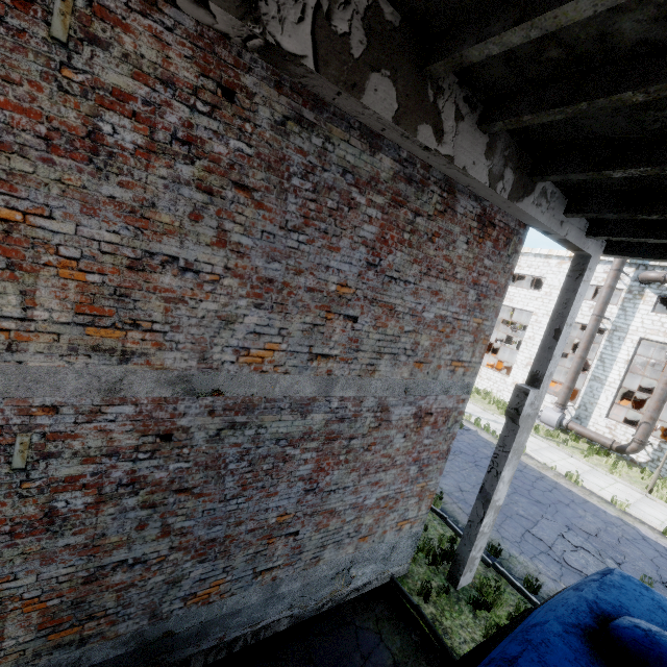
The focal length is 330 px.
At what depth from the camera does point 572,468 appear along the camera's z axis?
52.3 ft

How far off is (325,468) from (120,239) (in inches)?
160

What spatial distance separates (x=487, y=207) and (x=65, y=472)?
6.50 m

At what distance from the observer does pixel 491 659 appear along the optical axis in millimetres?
2674

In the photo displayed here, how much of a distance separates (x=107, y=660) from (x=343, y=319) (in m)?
5.12

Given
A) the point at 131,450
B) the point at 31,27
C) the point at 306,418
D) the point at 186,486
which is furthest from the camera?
the point at 306,418

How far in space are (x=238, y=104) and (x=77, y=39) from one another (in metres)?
1.19

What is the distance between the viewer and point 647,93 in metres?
2.62

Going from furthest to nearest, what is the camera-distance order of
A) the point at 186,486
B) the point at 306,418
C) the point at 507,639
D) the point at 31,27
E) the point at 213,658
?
1. the point at 213,658
2. the point at 306,418
3. the point at 186,486
4. the point at 507,639
5. the point at 31,27

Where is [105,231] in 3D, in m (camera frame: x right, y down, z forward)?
(-1.95, -0.87, 2.86)

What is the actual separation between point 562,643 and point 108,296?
4840 millimetres

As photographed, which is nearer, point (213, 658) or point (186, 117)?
point (186, 117)

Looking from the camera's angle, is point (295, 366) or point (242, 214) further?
point (295, 366)

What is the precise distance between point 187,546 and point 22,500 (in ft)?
6.26

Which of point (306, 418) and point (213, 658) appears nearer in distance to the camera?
point (306, 418)

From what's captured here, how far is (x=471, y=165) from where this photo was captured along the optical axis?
3891mm

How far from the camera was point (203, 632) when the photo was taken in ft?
15.8

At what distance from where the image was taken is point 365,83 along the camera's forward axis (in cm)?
292

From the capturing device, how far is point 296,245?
3832mm

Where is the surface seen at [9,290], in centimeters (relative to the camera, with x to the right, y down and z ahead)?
(-257, -34, 264)

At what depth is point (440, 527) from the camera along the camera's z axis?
369 inches

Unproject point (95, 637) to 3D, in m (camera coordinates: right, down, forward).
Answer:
(-2.80, 3.57, 3.92)

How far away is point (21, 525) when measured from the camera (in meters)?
3.17
